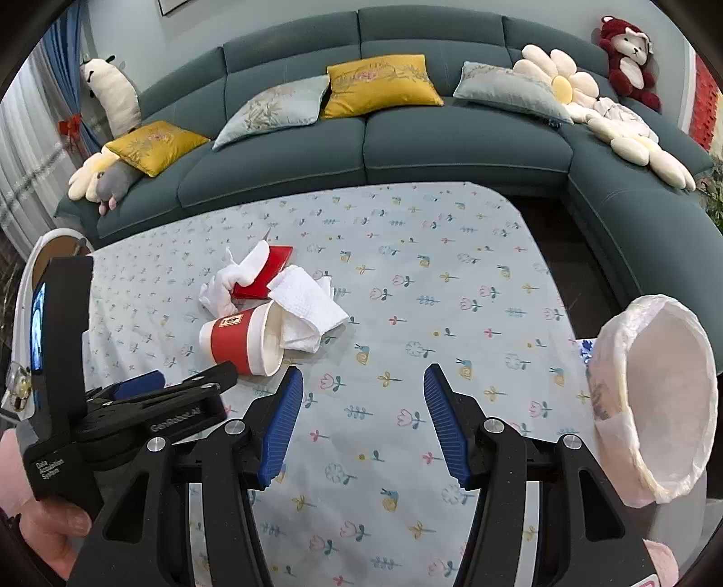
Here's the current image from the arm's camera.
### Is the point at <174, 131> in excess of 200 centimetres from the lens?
Nope.

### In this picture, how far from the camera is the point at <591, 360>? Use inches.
Around 9.3 inches.

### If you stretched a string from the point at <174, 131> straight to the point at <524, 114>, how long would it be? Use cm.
Around 155.2 centimetres.

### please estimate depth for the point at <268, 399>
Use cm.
Around 9.4 centimetres.

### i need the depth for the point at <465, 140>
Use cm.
Around 68.1 centimetres.

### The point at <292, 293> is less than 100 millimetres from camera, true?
Nope.

